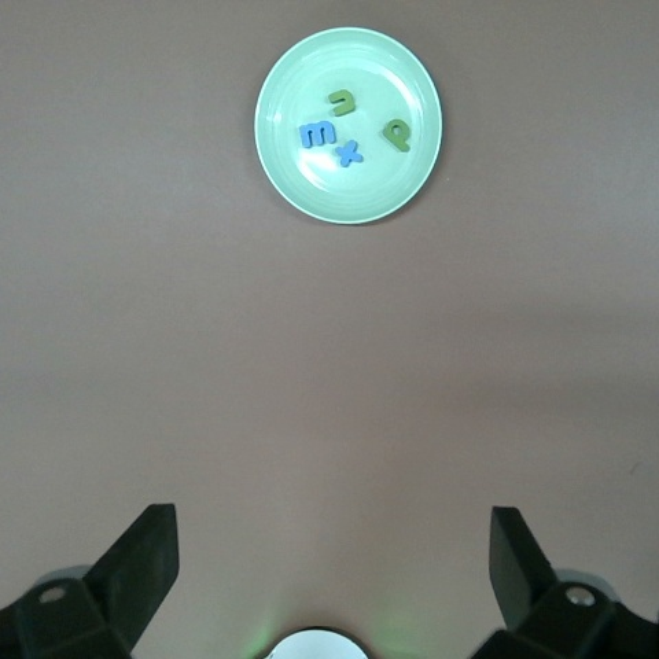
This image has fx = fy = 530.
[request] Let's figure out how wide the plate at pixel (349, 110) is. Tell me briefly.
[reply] Approximately 19.9cm.
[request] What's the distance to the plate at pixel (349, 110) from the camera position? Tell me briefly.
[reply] Estimated at 58.0cm.
